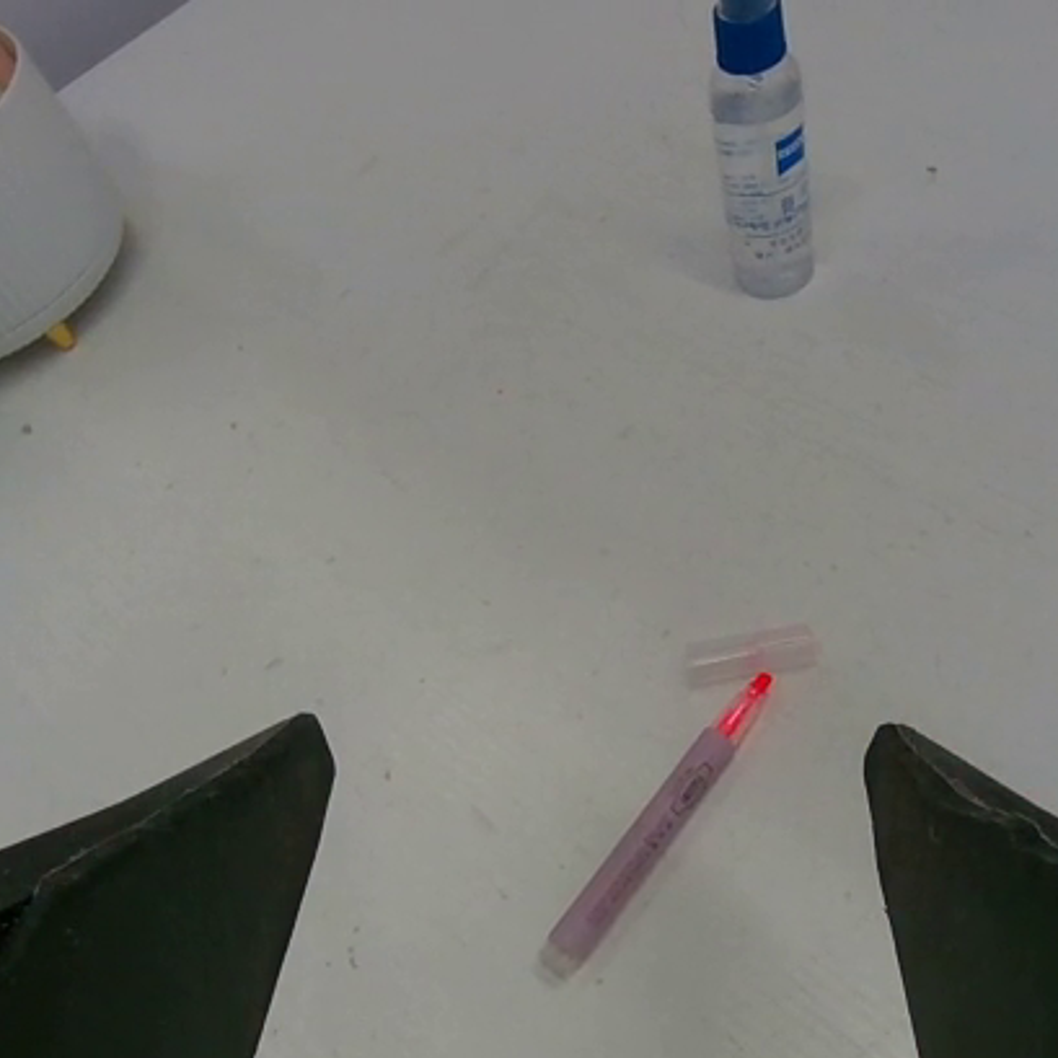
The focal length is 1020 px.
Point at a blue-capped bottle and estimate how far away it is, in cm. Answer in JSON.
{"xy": [759, 148], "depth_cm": 34.7}
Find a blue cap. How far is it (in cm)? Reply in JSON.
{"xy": [748, 45], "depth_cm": 32.1}
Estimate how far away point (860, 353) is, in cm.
37.7
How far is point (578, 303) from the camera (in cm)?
42.1
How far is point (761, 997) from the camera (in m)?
0.27
